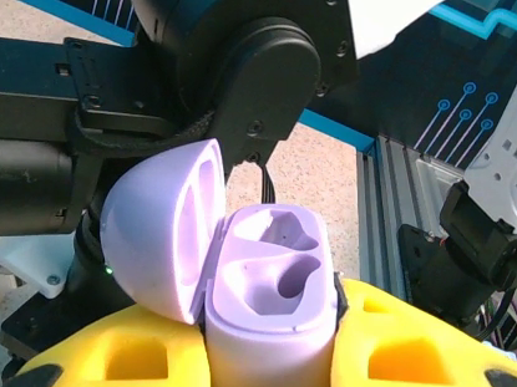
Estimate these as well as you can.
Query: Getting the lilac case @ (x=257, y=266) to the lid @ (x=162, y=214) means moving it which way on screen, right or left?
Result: left
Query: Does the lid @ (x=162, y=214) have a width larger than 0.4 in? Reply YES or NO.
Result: YES
